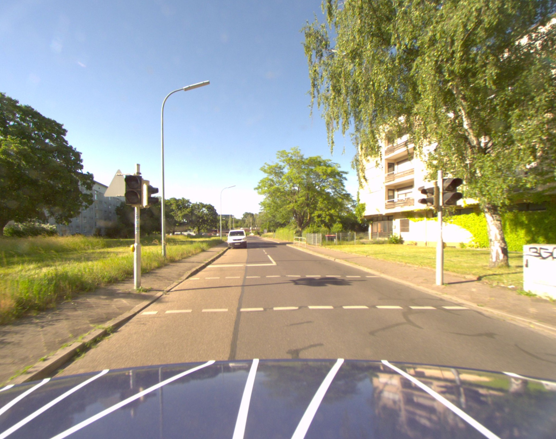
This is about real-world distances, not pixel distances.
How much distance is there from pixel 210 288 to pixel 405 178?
23141mm

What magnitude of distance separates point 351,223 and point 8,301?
68.3 m

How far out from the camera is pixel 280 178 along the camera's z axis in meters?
43.8

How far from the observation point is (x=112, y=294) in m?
6.22

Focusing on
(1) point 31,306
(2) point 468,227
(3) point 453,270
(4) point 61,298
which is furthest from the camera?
(2) point 468,227

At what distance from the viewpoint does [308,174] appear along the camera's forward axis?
35.9 meters

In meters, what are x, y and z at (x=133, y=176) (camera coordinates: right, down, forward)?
(-3.75, -1.11, 6.22)

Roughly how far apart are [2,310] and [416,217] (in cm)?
2785

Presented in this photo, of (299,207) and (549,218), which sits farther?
(299,207)

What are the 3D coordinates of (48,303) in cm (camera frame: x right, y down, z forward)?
(-489, 178, 480)

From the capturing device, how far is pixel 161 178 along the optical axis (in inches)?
466

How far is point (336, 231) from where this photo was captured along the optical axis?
32877 mm

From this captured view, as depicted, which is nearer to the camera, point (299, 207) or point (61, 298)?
point (61, 298)

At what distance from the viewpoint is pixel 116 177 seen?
636cm

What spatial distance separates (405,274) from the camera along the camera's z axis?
994 centimetres

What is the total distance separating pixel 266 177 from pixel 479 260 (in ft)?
95.8

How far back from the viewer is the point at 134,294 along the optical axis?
6075 mm

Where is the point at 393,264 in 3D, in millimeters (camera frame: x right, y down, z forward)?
(5357, 2139, 12190)

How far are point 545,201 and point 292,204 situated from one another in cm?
2439

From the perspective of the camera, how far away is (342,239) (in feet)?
101

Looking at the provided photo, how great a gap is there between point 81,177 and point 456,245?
132 ft

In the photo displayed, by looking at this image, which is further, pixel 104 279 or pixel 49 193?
pixel 49 193

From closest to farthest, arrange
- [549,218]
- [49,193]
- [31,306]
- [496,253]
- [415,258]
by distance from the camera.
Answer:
[31,306] < [496,253] < [415,258] < [549,218] < [49,193]
